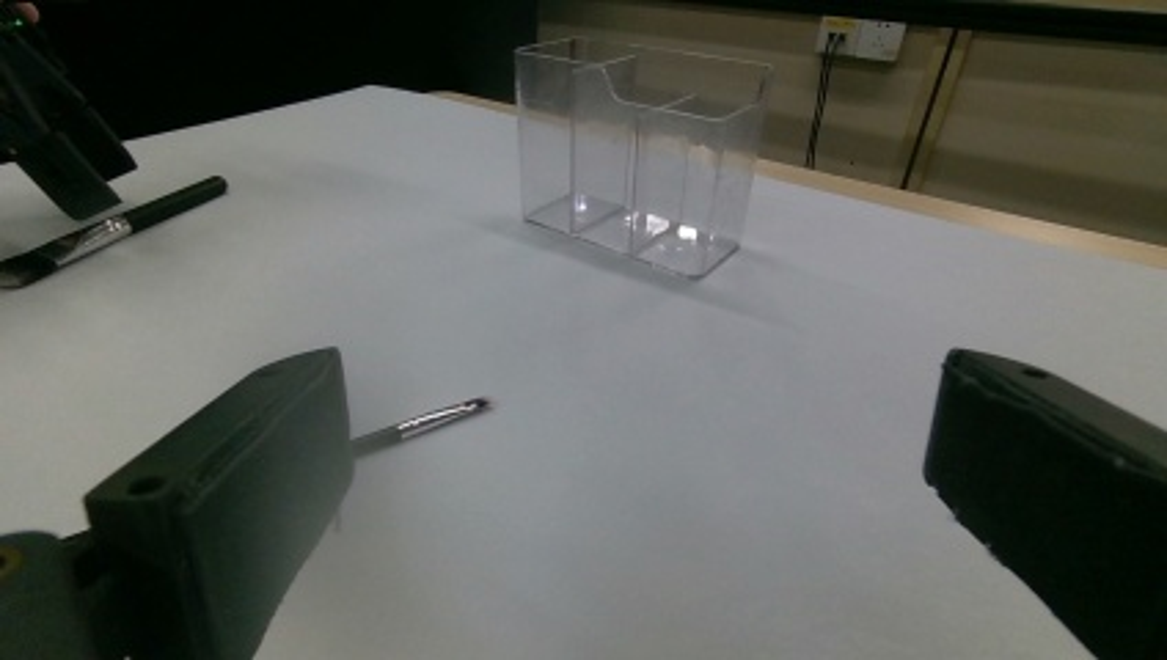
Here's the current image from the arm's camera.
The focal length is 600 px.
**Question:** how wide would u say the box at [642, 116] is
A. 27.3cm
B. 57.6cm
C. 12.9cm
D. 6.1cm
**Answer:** C.

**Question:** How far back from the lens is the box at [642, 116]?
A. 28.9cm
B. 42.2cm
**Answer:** A.

